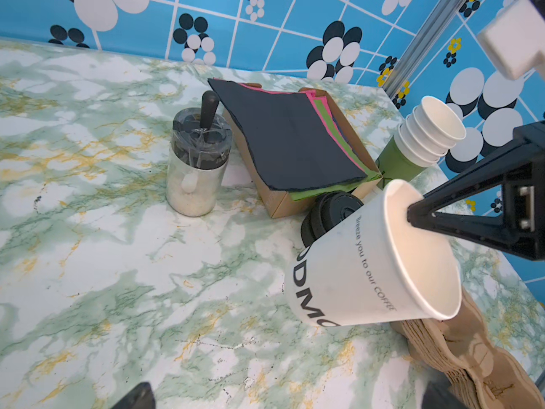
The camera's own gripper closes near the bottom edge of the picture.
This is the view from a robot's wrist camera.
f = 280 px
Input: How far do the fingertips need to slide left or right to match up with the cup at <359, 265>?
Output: Right 4.6 cm
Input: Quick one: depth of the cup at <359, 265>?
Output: About 17.4 cm
